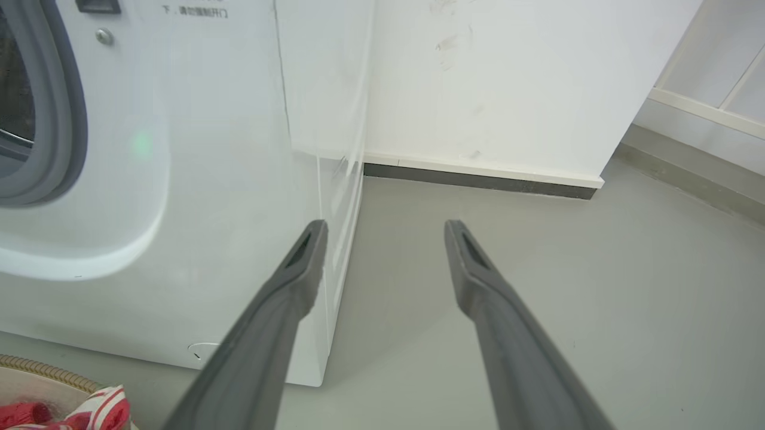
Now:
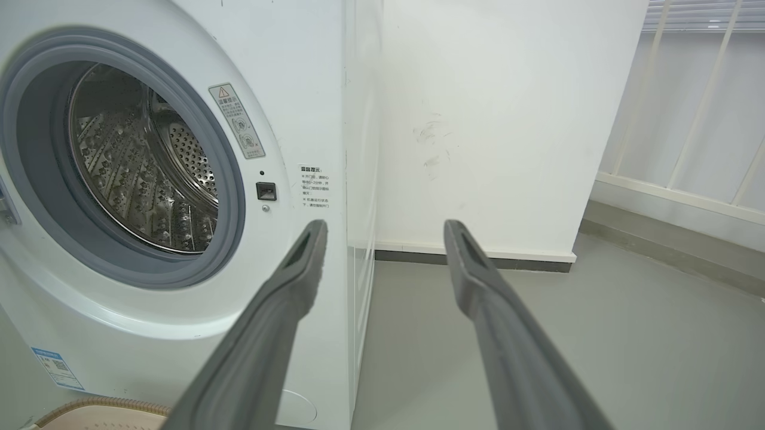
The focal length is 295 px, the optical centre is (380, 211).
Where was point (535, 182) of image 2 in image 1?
[579, 81]
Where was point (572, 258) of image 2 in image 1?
[599, 183]
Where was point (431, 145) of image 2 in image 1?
[448, 15]
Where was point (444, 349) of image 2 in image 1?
[443, 285]
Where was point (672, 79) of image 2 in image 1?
out of view
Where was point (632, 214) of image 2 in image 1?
[665, 138]
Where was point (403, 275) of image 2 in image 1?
[397, 195]
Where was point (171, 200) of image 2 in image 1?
hidden
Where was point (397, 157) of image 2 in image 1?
[399, 32]
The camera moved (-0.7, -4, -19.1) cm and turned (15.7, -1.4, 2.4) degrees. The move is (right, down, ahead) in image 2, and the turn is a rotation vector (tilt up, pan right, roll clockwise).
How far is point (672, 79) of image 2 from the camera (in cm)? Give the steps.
Match in image 1: out of view, so can't triangulate
Depth ≈ 114.4 cm
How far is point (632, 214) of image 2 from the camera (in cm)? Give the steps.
Match in image 1: (665, 138)
Lens distortion: too large to triangulate
Depth ≈ 136.8 cm
